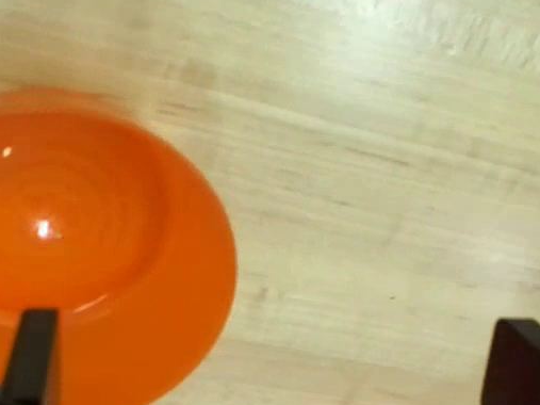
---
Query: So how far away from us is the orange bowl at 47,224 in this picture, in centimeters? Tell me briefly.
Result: Maybe 26.8 centimetres.
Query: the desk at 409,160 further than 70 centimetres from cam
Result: no
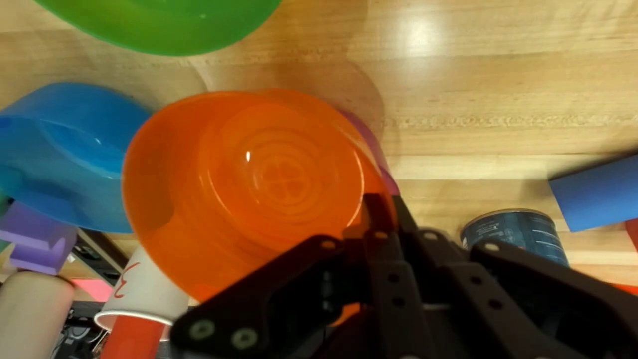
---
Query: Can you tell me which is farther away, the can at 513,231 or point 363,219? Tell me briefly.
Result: The can at 513,231.
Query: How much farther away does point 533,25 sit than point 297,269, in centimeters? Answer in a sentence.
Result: It's 7.4 centimetres deeper.
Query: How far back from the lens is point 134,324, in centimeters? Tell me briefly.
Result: 31.1 centimetres or so.
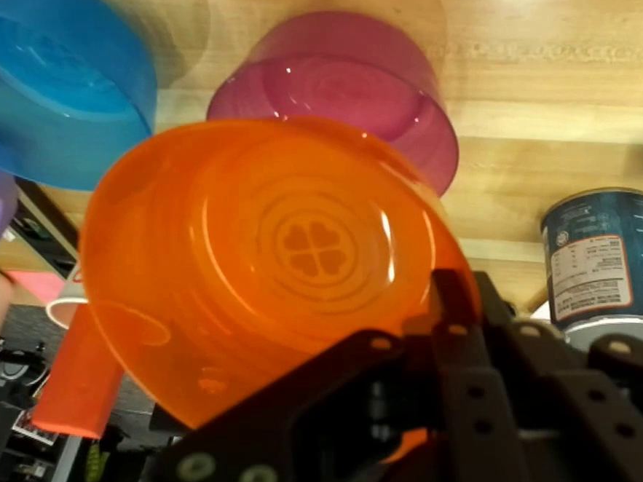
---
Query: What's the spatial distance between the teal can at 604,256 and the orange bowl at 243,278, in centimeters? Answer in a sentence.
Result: My estimate is 21.7 centimetres.
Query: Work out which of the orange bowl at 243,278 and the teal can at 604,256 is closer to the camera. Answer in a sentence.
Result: That's the orange bowl.
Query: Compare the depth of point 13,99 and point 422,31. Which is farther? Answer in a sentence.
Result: It would be point 13,99.
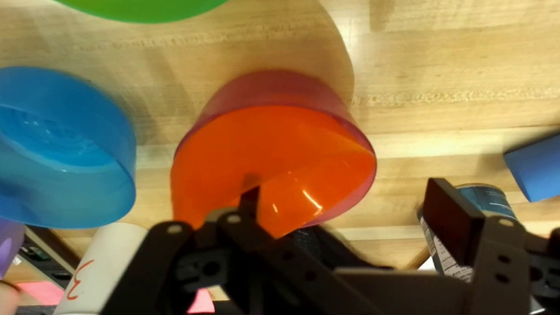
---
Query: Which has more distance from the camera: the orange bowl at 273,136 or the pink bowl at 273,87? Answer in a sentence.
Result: The pink bowl is farther.
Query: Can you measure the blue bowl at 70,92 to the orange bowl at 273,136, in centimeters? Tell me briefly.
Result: Somewhere around 12.9 centimetres.
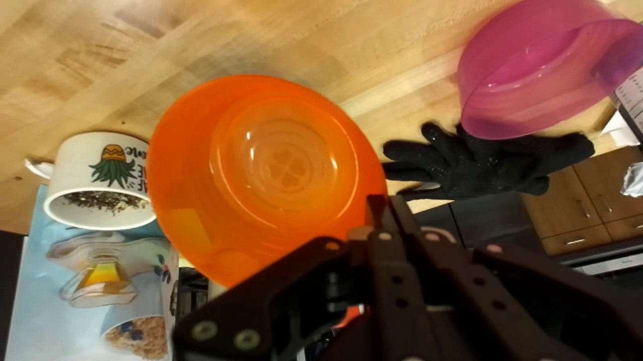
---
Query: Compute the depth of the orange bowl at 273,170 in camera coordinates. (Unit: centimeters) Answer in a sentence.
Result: The orange bowl at 273,170 sits about 20.9 centimetres away.
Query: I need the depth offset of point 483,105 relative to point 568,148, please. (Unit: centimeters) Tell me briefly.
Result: Something like -10.2 centimetres.
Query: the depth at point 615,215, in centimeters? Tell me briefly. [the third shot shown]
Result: Roughly 29.8 centimetres.
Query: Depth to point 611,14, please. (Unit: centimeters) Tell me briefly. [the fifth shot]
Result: Approximately 21.8 centimetres.
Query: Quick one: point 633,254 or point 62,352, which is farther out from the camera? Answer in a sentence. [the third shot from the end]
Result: Point 62,352 is the farther one.
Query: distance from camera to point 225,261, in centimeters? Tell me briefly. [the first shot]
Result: Close to 24.2 centimetres.
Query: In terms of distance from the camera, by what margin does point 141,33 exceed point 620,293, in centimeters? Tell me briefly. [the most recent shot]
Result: 12.2 centimetres farther.
